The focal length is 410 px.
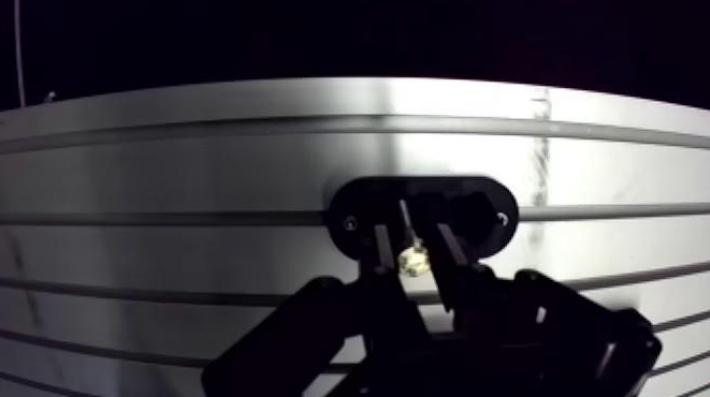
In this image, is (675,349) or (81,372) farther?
(675,349)

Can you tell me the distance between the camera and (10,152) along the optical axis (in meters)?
0.202

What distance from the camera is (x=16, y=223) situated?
213 mm

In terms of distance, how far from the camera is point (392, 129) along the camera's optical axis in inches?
8.42

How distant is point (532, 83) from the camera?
0.687 feet

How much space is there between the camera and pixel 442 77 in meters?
0.207

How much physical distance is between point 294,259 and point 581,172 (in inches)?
6.98

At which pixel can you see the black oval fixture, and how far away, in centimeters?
(359, 211), 21.4 centimeters

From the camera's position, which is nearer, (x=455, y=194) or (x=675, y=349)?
(x=455, y=194)

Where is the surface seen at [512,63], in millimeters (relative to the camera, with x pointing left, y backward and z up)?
(-87, -207, 74)

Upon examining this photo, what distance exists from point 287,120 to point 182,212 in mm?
80

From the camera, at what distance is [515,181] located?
0.724 ft

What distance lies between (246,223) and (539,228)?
170 millimetres

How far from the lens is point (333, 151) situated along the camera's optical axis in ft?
0.698

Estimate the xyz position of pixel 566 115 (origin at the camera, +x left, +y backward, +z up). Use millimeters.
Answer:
(-123, -213, 48)

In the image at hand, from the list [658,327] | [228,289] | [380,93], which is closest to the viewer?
[380,93]

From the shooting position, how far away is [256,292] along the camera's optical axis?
9.06 inches

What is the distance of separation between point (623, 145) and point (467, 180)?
113 millimetres
